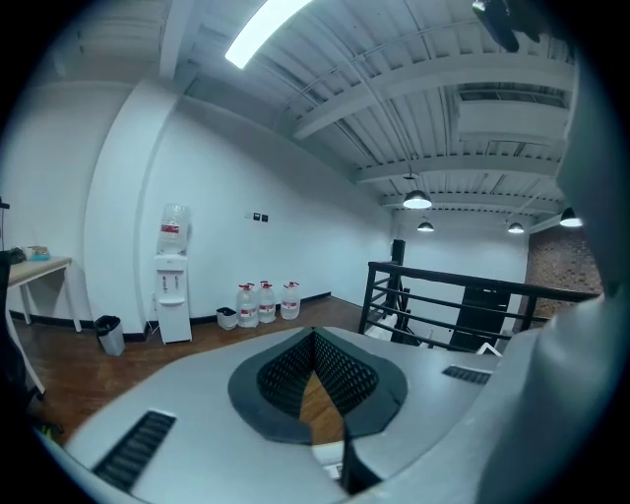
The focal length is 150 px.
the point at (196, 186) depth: 1.26 m
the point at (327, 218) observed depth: 2.73 m
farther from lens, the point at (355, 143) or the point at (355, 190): The point at (355, 190)
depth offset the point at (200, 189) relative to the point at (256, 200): -0.49 m
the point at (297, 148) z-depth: 2.06 m
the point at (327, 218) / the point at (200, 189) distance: 2.04 m
